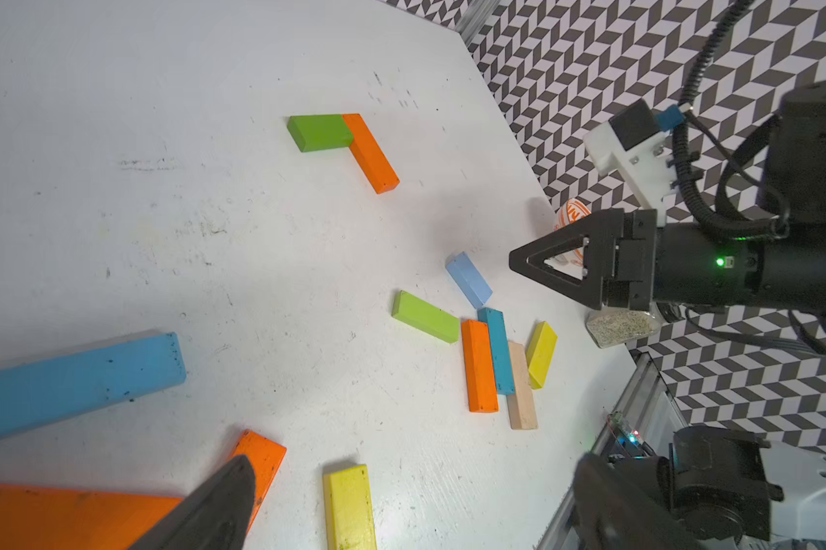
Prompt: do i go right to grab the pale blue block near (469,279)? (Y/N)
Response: Y.

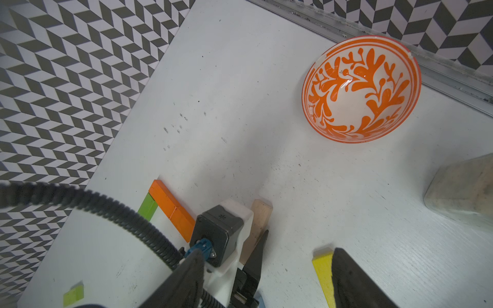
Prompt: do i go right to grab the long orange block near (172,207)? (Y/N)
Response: N.

